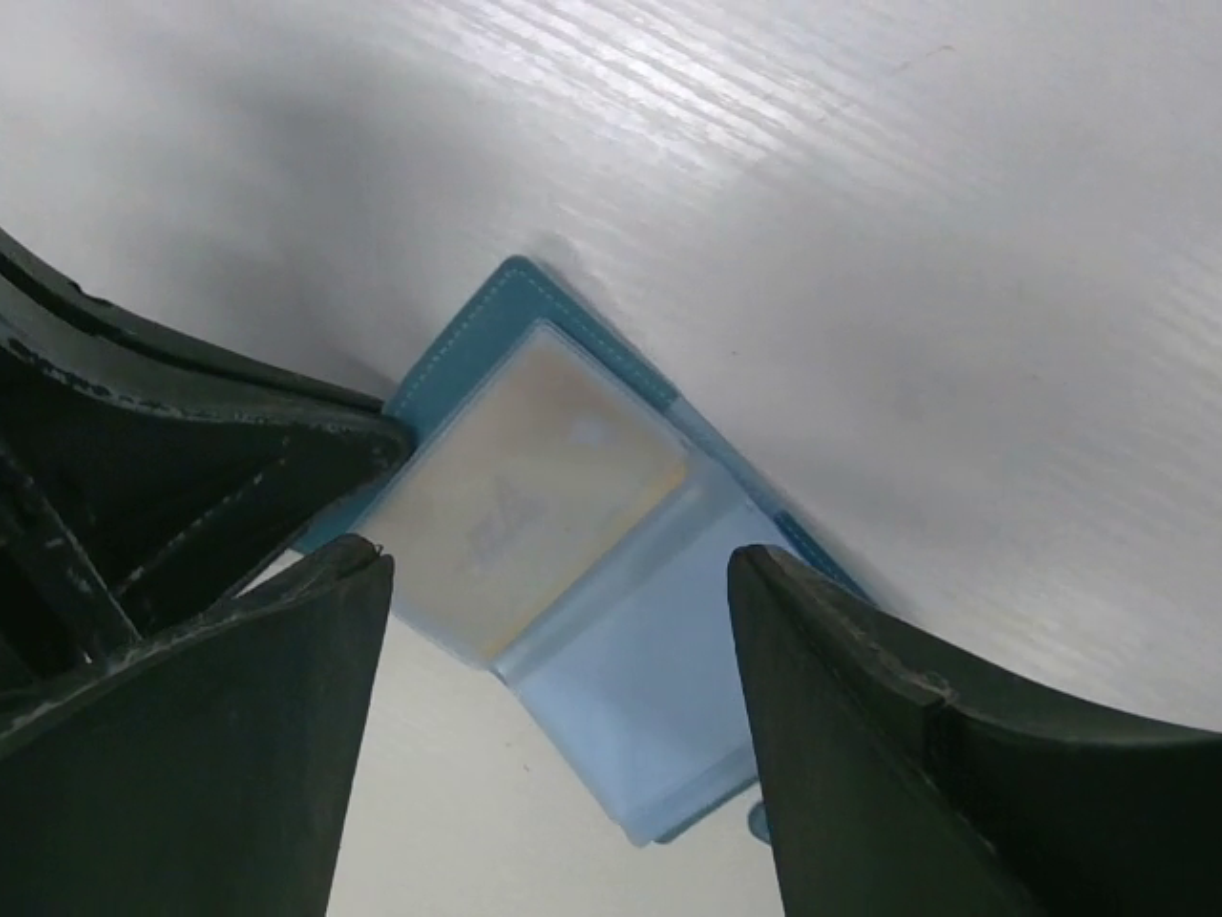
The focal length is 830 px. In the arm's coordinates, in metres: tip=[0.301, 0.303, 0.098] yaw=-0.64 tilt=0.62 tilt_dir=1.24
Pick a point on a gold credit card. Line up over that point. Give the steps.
Gold credit card: pixel (554, 459)
Where the gripper would land: (616, 450)
Offset right in the image ≈ -0.017 m
Offset up in the image ≈ -0.004 m
Image right, in the arm's axes = (cos(yaw), sin(yaw)) = (cos(-0.64), sin(-0.64)) = (0.802, -0.597)
Image up, in the arm's axes = (-sin(yaw), cos(yaw)) = (0.597, 0.802)
Move = offset right × image right + offset up × image up = -0.017 × (0.802, -0.597) + (-0.004) × (0.597, 0.802) = (-0.016, 0.007) m
Target = tip + move = (0.301, 0.303) + (-0.016, 0.007) = (0.285, 0.310) m
Length of the move = √((-0.016)² + 0.007²) = 0.017 m
Lined up already (within 0.02 m)? 0.017 < 0.02, so yes
